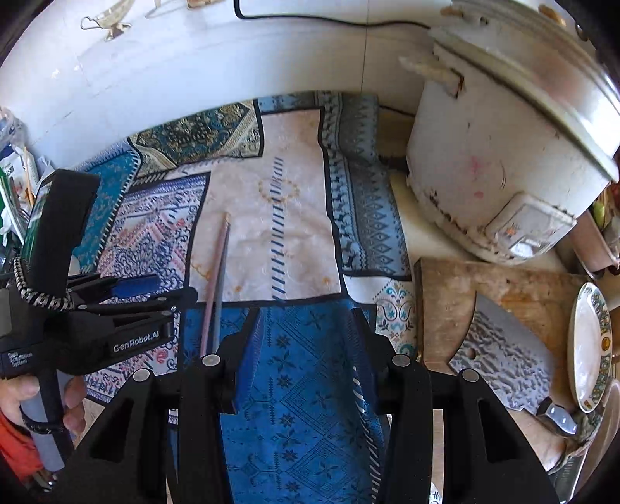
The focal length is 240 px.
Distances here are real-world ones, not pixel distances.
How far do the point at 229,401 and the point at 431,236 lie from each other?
10.64 inches

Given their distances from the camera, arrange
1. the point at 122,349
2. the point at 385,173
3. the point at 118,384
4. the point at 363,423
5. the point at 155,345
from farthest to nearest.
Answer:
the point at 385,173 → the point at 118,384 → the point at 363,423 → the point at 155,345 → the point at 122,349

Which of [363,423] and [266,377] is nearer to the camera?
[363,423]

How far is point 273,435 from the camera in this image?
0.169 m

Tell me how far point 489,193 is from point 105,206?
0.535 meters

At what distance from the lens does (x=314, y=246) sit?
24.9 centimetres

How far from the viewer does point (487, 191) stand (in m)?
0.157

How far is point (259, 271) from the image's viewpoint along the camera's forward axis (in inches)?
9.60

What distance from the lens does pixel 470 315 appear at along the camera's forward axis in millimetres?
191

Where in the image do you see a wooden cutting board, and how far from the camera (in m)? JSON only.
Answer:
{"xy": [504, 295], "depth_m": 0.196}

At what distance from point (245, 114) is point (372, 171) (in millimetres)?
206

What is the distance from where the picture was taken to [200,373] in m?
0.069

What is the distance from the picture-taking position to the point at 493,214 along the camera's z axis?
16.3 cm

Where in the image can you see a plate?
[591, 345]

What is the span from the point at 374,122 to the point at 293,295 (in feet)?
0.807

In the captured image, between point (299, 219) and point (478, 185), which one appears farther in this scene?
point (299, 219)

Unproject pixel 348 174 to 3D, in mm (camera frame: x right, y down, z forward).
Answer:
(61, -110, 304)

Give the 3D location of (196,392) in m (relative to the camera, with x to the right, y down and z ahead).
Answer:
(-0.033, 0.042, 0.060)

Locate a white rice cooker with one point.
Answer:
(500, 155)

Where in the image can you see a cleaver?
(504,357)

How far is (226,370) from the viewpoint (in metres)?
0.074
